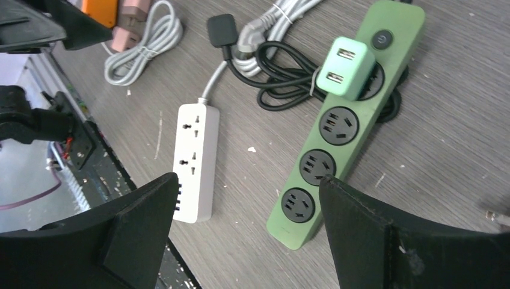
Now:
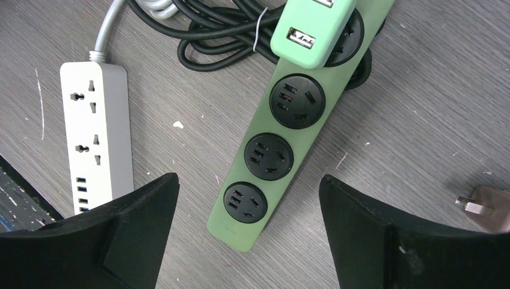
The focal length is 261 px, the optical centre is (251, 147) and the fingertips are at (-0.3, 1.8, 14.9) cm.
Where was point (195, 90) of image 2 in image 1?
[266, 124]
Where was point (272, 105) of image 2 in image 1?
[320, 128]
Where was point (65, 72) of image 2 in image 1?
[182, 110]
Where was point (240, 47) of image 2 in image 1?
[301, 93]
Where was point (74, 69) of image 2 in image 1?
[188, 108]
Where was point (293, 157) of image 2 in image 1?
[336, 167]
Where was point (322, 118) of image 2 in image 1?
[357, 137]
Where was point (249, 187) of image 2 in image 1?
[302, 191]
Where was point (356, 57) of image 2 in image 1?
[380, 93]
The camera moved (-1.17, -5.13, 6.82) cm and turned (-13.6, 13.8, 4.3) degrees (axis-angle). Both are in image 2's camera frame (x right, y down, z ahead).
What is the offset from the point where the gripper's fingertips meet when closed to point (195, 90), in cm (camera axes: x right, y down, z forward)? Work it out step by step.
Match in image 1: (266, 124)
Lens distortion: small
With the camera's turn undone = (266, 124) rotated by (13.6, -13.8, -4.3) degrees = (197, 59)
Shift in y = 59 − 90 = -31 px
Pixels from centre = 59 − 147 = -88 px
Depth = (focal length × move down − pixels from centre × move ahead) ÷ shift = (261 × (-5.13) − (-88) × 6.82) ÷ (-31) = (-1338.93 − (-600.16)) ÷ (-31) = -738.77 ÷ (-31) = 23.8 cm
Right of the camera = (x − centre x) × depth ÷ focal length = (195 − 251) × 23.8 ÷ 261 = -5.1 cm
Down from the camera = (y − centre y) × depth ÷ focal length = (90 − 147) × 23.8 ÷ 261 = -5.2 cm
From the fingertips = (right, down, depth) − fingertips = (-5.1, -5.2, 23.8) − (-0.3, 1.8, 14.9) = (-4.8, -7.0, 8.9) cm
If I closed now, would that point be between the fingertips? no
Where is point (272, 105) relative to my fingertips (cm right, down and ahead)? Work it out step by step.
Match in image 1: (320, 128)
Lens distortion: small
With the camera's turn undone = (320, 128) rotated by (13.6, -13.8, -4.3) degrees = (253, 62)
Shift in y = 62 − 105 = -43 px
Pixels from centre = 62 − 147 = -85 px
Depth = (focal length × move down − pixels from centre × move ahead) ÷ shift = (261 × (-5.13) − (-85) × 6.82) ÷ (-43) = (-1338.93 − (-579.7)) ÷ (-43) = -759.23 ÷ (-43) = 17.7 cm
Right of the camera = (x − centre x) × depth ÷ focal length = (272 − 251) × 17.7 ÷ 261 = 1.4 cm
Down from the camera = (y − centre y) × depth ÷ focal length = (105 − 147) × 17.7 ÷ 261 = -2.8 cm
From the fingertips = (right, down, depth) − fingertips = (1.4, -2.8, 17.7) − (-0.3, 1.8, 14.9) = (1.7, -4.6, 2.8) cm
If I closed now, would that point be between the fingertips? no
